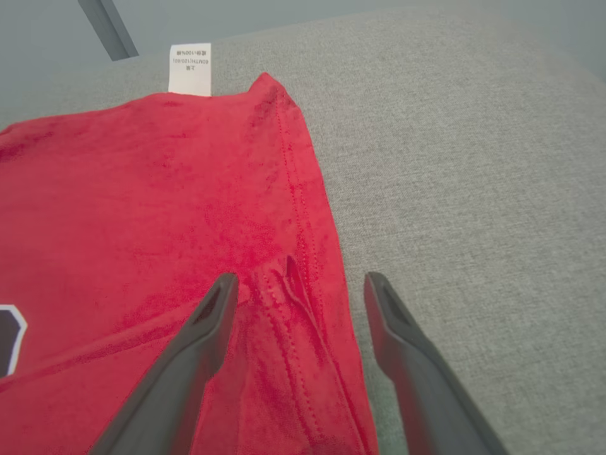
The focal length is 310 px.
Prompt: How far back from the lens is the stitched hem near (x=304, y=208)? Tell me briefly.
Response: That's 15 centimeters.

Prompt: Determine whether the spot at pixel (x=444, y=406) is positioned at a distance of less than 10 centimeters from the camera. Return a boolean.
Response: True

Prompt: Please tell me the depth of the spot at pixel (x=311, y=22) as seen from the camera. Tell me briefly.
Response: The depth is 32 centimeters.

